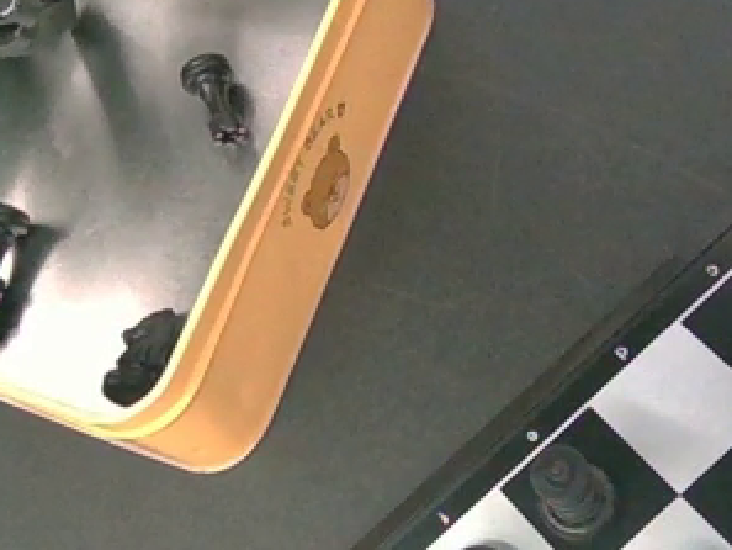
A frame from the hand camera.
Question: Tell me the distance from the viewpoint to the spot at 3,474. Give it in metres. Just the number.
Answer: 0.307

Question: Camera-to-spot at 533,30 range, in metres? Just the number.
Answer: 0.312

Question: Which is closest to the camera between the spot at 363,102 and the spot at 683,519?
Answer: spot at 683,519

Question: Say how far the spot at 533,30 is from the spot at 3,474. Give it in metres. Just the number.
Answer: 0.220

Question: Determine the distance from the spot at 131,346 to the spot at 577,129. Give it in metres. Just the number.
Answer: 0.149

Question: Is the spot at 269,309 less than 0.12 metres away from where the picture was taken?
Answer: no

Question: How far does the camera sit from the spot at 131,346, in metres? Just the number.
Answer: 0.292

